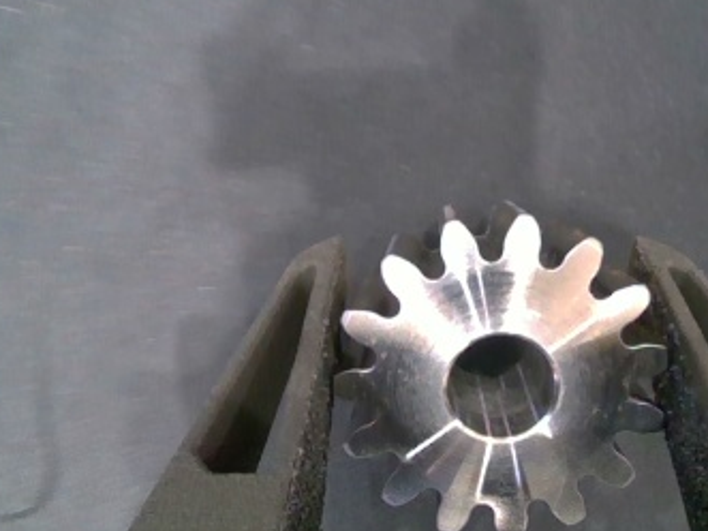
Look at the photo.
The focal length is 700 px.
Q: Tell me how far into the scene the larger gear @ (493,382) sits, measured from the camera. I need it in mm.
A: 114
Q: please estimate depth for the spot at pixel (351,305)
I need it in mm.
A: 103
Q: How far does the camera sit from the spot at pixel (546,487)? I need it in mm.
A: 103
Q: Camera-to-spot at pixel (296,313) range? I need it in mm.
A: 100
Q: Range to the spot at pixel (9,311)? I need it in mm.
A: 146
